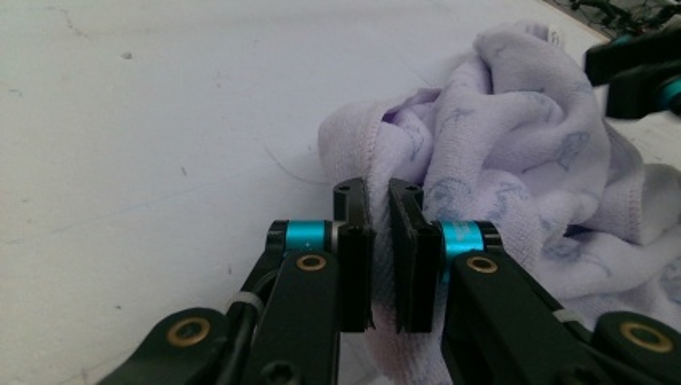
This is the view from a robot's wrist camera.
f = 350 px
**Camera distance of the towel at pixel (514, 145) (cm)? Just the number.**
13.7

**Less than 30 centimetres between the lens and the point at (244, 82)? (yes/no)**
Yes

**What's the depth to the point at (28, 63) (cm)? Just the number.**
18.6

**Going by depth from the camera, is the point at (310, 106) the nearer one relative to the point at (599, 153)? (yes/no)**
No

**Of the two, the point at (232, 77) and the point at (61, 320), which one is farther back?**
point at (232, 77)

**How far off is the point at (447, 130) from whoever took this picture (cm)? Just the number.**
11.6

